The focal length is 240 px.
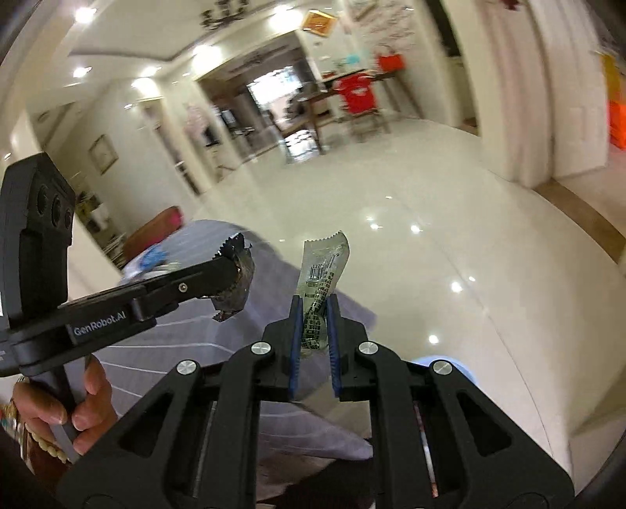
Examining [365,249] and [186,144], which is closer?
[365,249]

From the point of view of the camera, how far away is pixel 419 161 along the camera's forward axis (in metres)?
1.891

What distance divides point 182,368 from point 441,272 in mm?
1150

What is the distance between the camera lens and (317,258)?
0.461 feet

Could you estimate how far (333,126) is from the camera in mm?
4032

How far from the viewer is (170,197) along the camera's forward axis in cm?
328.6

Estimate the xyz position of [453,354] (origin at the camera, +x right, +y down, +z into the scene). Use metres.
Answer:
(0.510, 0.399, 0.720)

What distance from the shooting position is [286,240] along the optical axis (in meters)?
1.755

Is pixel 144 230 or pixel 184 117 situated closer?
pixel 144 230

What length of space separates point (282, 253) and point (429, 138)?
1.970 meters

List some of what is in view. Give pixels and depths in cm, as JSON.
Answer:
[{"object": "barcode", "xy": [315, 273], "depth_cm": 13.5}]

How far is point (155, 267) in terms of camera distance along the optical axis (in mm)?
439

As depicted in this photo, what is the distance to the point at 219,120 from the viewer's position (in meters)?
4.211

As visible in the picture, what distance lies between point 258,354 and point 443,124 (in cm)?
317.1

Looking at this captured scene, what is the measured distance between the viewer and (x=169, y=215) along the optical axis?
3.073m

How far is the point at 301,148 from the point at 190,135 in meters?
2.543

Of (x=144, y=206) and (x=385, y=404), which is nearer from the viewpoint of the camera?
(x=385, y=404)

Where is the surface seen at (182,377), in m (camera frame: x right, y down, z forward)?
(-0.042, 0.042, 0.060)
